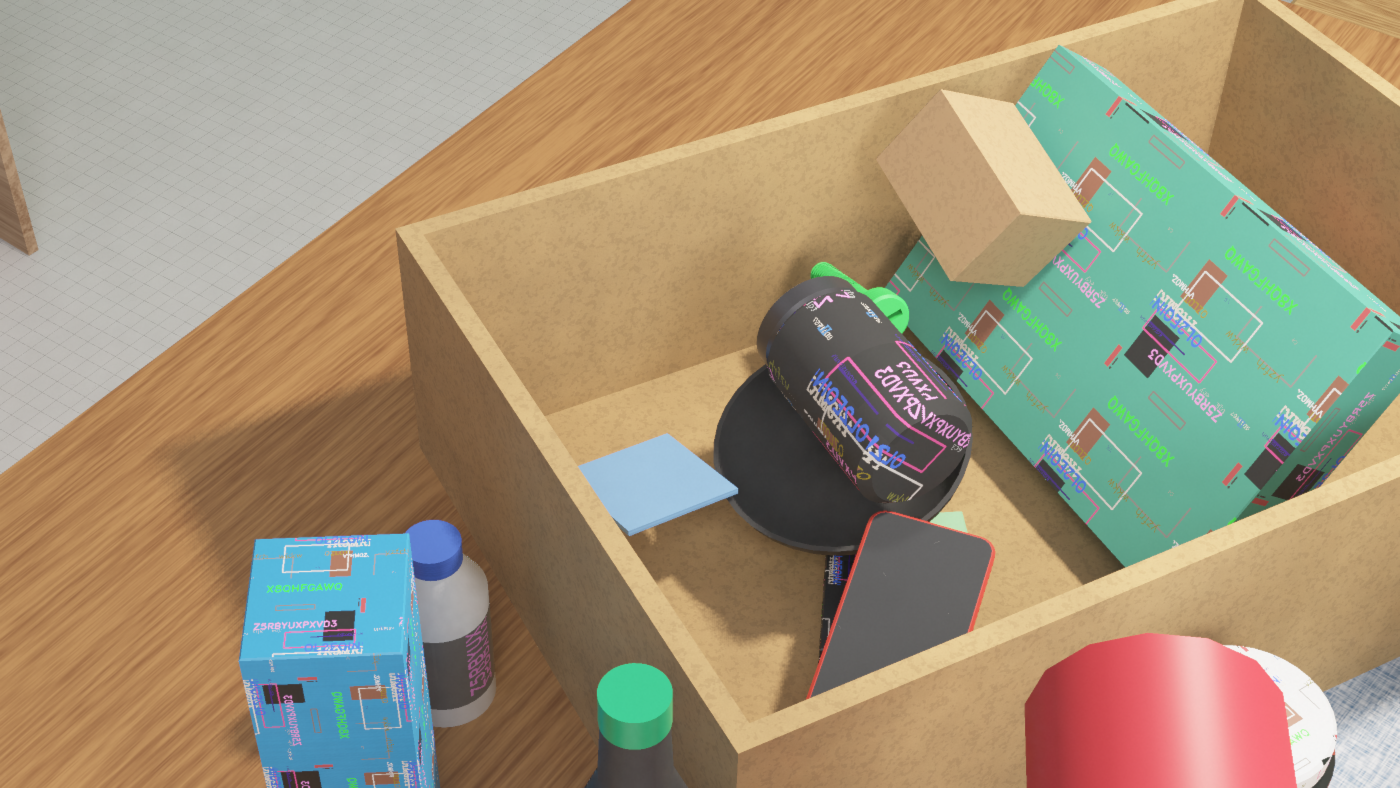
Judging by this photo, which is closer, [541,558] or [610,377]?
[541,558]

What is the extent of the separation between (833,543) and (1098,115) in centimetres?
30.5

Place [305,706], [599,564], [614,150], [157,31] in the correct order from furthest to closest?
1. [157,31]
2. [614,150]
3. [599,564]
4. [305,706]

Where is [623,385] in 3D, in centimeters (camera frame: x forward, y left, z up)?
(123.8, 4.8, 0.5)

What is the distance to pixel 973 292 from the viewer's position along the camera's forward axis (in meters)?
1.211

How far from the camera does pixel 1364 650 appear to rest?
3.498 ft

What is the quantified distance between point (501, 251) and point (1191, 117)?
512mm

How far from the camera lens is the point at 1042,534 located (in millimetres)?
1155

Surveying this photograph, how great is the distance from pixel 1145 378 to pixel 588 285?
0.329 m

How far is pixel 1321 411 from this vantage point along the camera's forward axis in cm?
102.9

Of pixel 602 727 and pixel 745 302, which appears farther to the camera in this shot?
pixel 745 302

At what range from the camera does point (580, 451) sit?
1199 mm

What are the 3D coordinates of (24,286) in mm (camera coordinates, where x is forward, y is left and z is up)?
(2254, 776, 124)

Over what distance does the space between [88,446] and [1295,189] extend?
794 mm

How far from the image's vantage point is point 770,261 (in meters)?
1.231

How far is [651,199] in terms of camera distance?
1149mm

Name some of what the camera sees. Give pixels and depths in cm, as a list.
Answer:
- jar (863, 390): 103.6 cm

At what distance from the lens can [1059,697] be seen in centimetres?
64.6
